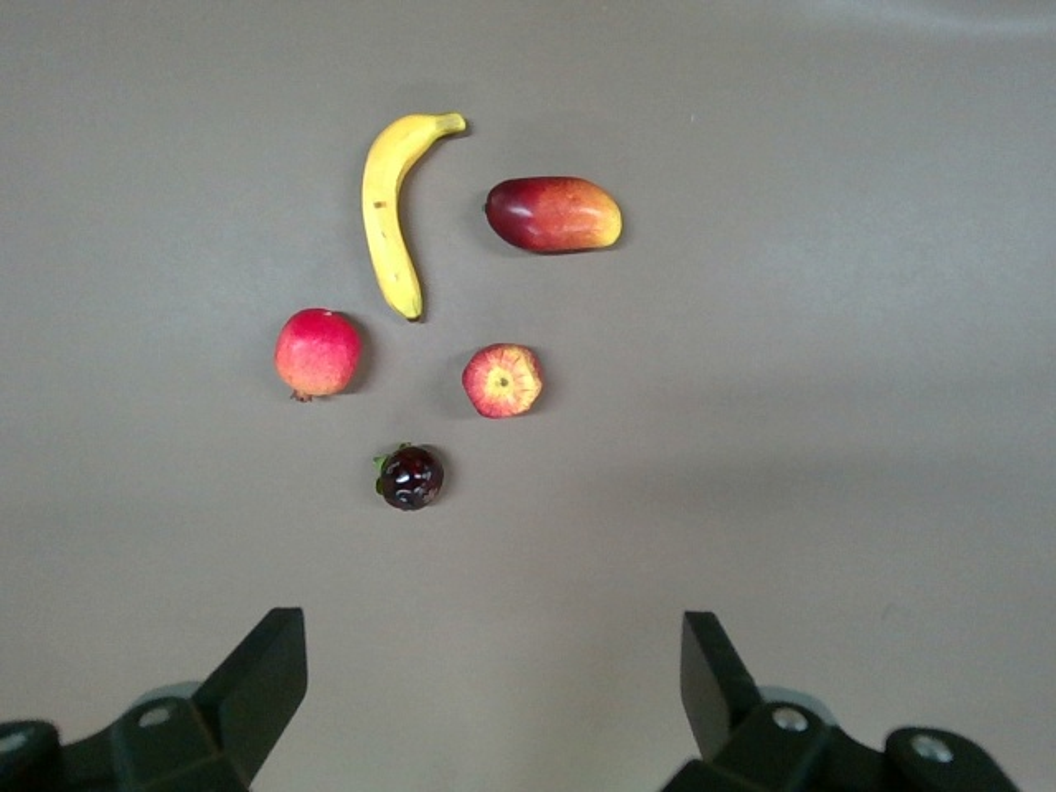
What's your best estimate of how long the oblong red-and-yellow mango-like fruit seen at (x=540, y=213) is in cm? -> Approximately 12.1 cm.
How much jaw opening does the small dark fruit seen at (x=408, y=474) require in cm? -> That'd be about 6.0 cm.
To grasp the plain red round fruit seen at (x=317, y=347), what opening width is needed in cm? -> I'd put it at 7.2 cm.
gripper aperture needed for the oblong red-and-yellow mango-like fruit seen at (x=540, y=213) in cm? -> It's about 6.4 cm across.
